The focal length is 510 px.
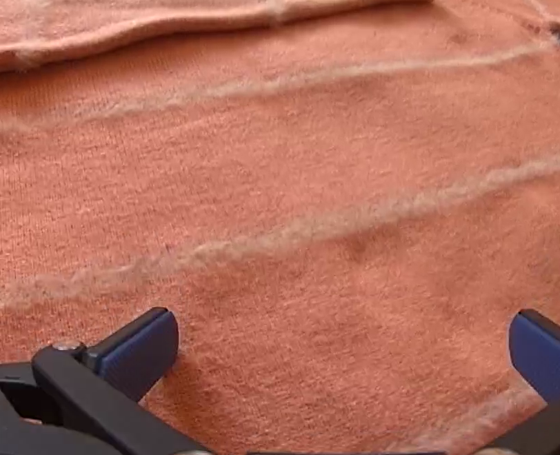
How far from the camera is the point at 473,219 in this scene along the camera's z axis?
208 millimetres

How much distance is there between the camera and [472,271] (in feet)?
0.63

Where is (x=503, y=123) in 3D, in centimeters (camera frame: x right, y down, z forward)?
(11.9, -5.5, 25.4)

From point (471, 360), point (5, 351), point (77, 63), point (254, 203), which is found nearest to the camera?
point (5, 351)

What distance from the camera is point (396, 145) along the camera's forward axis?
0.759 ft

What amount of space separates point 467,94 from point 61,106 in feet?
0.69

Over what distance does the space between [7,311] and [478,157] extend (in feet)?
0.70

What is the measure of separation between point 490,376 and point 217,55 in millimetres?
197

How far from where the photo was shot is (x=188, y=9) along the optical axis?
0.27m

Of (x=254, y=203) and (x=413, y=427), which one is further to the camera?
(x=254, y=203)

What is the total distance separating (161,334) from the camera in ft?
0.44

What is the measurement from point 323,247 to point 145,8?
174 millimetres

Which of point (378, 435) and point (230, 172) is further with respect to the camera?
point (230, 172)

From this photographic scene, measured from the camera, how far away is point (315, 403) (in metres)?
0.15

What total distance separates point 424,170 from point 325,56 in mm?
86

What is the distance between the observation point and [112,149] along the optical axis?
0.669 feet

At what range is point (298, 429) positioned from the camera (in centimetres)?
14.6

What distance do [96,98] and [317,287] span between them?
0.437ft

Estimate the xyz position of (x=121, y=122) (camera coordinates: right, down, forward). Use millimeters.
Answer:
(-70, -45, 214)

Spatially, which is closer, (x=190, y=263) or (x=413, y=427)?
(x=413, y=427)

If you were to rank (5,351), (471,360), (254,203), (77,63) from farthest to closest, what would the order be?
(77,63)
(254,203)
(471,360)
(5,351)

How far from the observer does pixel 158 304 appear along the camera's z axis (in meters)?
0.17

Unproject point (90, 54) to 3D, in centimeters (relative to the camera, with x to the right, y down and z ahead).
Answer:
(-9.7, -8.4, 23.6)
